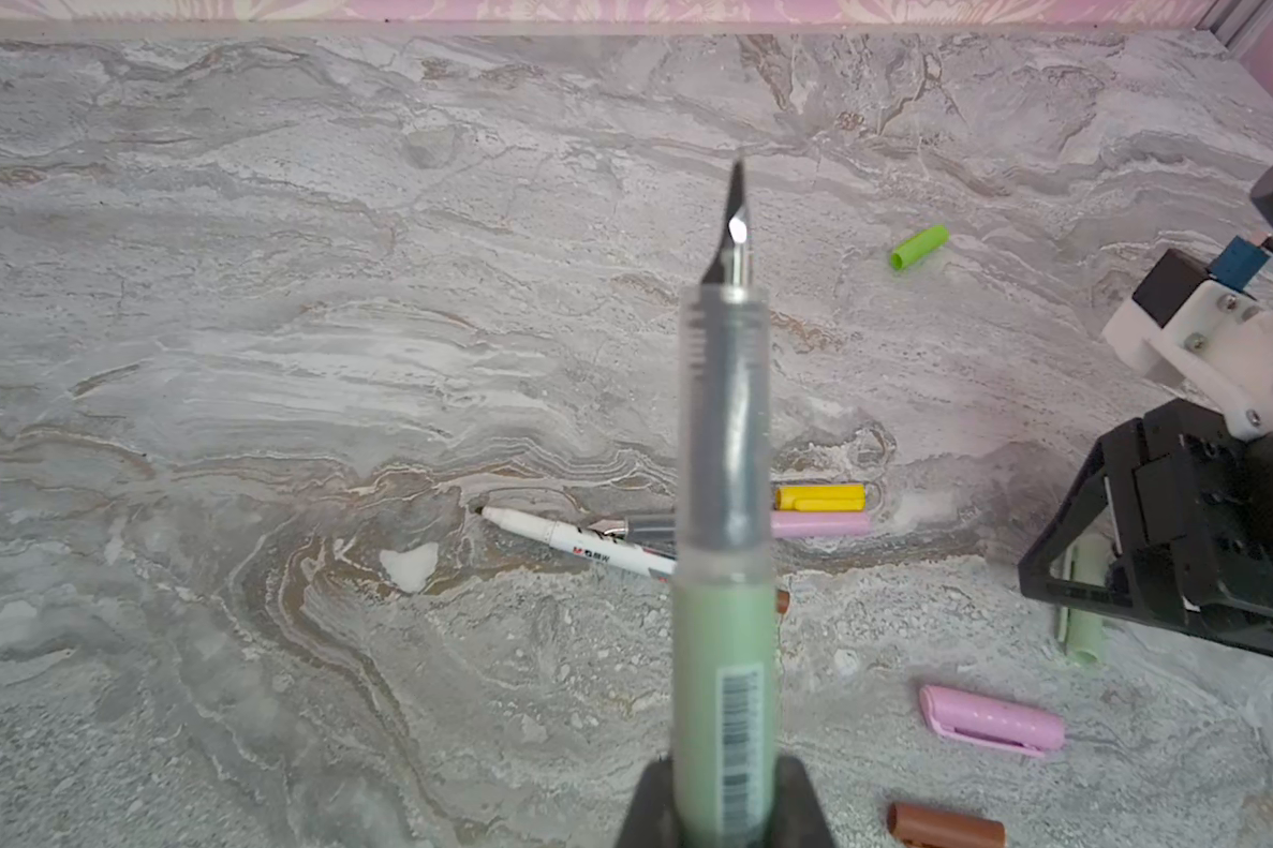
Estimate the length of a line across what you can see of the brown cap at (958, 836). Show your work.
Actual span ≈ 4.5 cm
Opposite edges: (887, 820), (1005, 847)
Span in the image = √((1005 − 887)² + (847 − 820)²) = 121 px
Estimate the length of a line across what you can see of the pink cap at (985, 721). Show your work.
Actual span ≈ 6.1 cm
Opposite edges: (919, 706), (1065, 739)
Span in the image = √((1065 − 919)² + (739 − 706)²) = 150 px
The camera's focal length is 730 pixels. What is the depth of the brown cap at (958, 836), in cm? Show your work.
Depth = focal length × actual span / span in the image = 730 × 4.5 / 121 = 27.1 cm
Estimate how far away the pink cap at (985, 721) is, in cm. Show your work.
Depth = focal length × actual span / span in the image = 730 × 6.1 / 150 = 29.7 cm
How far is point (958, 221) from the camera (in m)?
0.459
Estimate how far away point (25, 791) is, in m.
0.223
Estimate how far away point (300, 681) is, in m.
0.254
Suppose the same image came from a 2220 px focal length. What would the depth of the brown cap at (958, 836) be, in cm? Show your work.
Depth = focal length × actual span / span in the image = 2220 × 4.5 / 121 = 82.6 cm
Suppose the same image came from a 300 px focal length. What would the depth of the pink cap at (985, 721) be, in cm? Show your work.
Depth = focal length × actual span / span in the image = 300 × 6.1 / 150 = 12.2 cm
